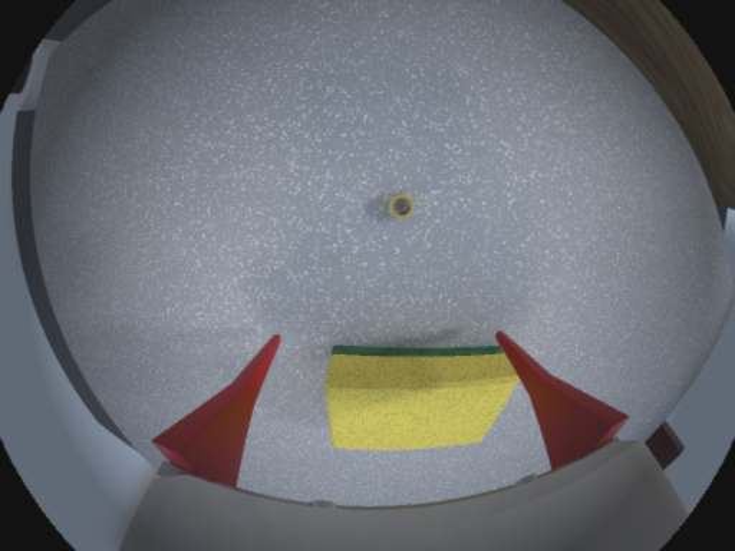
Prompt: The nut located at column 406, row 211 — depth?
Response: It's roughly 94 mm from the lens.

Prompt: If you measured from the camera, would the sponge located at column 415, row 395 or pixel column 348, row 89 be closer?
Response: Pixel column 348, row 89 is the nearer one.

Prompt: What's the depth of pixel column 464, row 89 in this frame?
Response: 76 mm from the camera.

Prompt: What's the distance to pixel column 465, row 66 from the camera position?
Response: Estimated at 71 mm.

